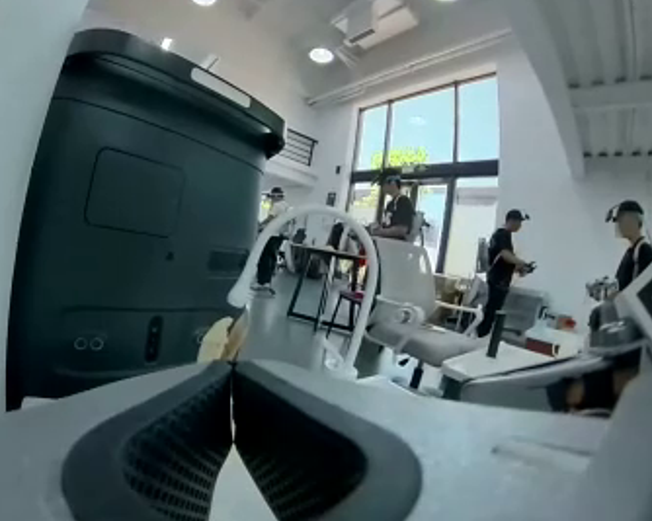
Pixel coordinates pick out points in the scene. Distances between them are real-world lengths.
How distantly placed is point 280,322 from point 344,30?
200.67 inches

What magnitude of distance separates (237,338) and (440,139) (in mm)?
5750

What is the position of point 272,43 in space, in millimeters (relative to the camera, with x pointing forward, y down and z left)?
(5042, -4450, 858)

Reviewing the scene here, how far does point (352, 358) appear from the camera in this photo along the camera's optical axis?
0.491m

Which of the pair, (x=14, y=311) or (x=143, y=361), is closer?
(x=14, y=311)

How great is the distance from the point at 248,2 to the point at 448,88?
4.049 metres

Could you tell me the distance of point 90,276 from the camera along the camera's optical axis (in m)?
0.344

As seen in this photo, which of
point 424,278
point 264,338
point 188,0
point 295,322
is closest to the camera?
point 424,278

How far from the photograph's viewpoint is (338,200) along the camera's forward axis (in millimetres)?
6306

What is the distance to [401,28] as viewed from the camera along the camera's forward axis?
453.2 centimetres

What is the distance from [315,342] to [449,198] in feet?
12.101

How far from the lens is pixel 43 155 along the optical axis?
264 mm

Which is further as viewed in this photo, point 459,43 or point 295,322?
point 459,43

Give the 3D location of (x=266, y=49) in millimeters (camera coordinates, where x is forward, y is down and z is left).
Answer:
(5000, -4278, 979)

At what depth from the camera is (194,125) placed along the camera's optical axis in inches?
17.21

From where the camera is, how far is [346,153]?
6199mm

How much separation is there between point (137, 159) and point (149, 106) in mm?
90

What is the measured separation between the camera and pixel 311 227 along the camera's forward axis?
6.610 meters

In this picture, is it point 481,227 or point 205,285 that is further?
point 481,227

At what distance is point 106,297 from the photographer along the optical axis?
0.371m

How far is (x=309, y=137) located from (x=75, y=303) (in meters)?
6.772

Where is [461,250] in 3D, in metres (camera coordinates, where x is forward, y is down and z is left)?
(4.875, -0.120, -2.202)

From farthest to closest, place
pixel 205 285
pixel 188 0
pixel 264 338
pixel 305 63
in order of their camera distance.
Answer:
pixel 305 63 → pixel 188 0 → pixel 264 338 → pixel 205 285
